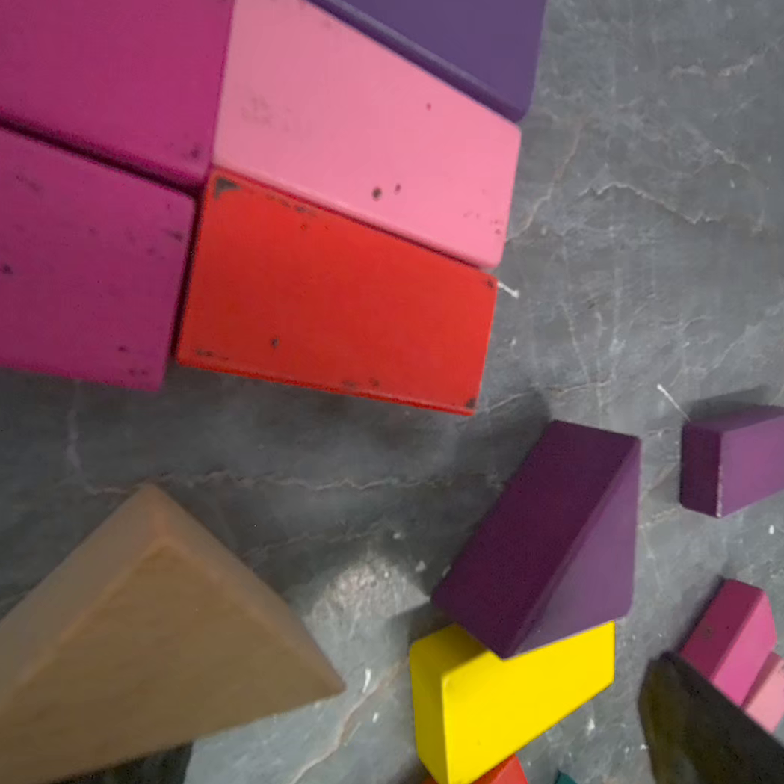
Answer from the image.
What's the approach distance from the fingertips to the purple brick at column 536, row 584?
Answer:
About 0.7 in.
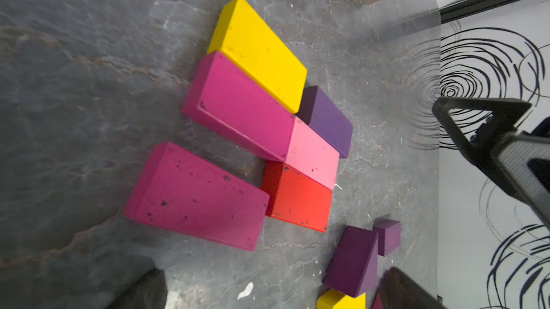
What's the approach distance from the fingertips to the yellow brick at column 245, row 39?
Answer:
About 2.5 in.
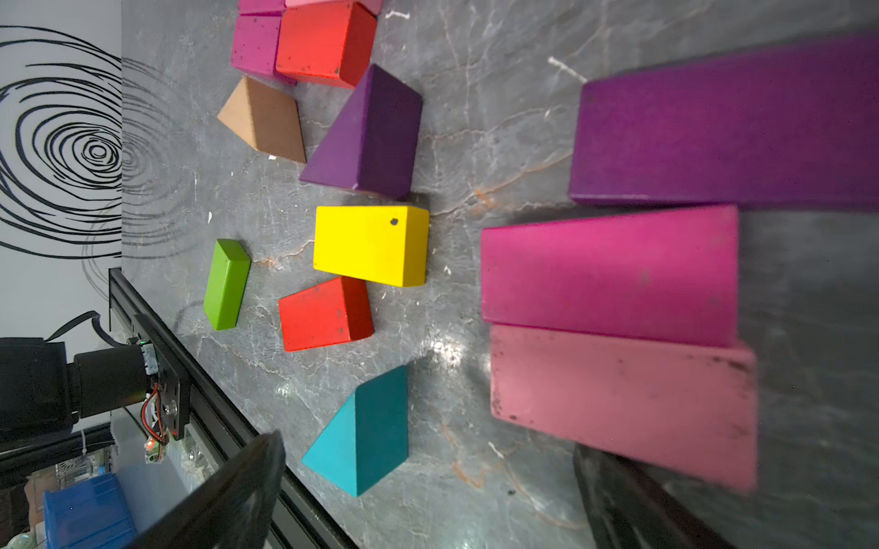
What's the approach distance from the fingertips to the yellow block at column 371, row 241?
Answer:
About 2.3 in.
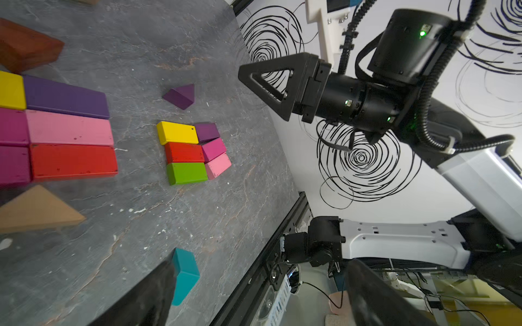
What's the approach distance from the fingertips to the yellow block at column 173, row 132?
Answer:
About 8.2 in.
